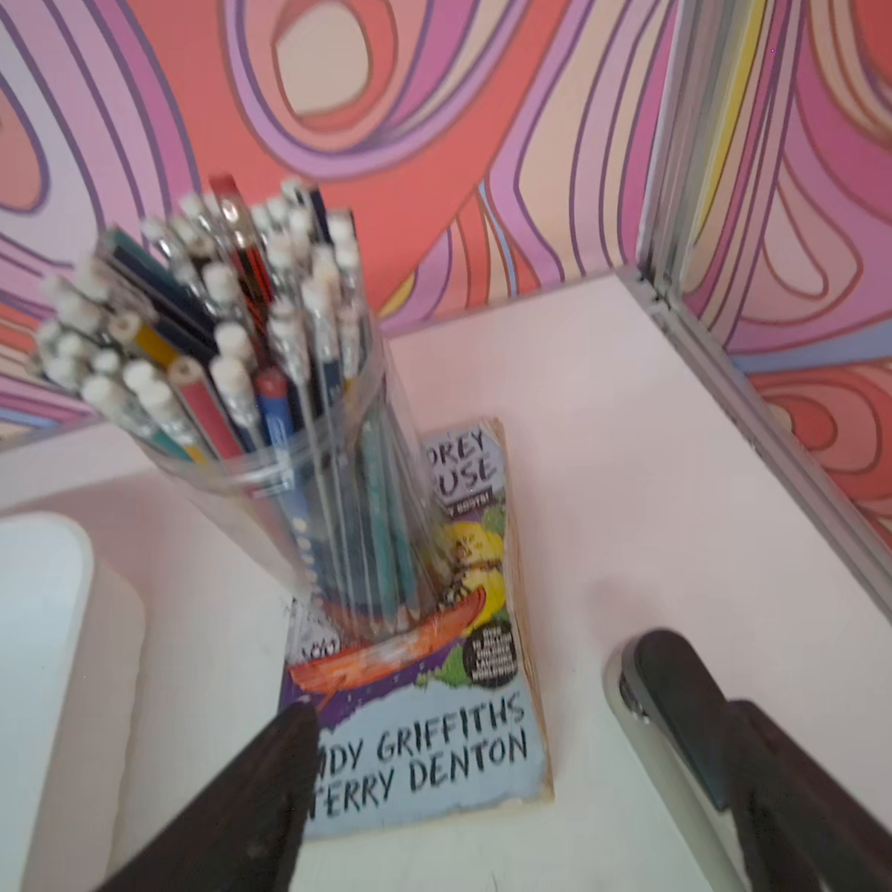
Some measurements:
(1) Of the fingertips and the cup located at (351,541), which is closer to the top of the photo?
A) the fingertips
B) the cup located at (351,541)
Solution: B) the cup located at (351,541)
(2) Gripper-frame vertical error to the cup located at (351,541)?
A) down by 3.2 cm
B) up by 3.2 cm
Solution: A) down by 3.2 cm
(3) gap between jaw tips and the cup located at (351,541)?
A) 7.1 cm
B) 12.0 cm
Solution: B) 12.0 cm
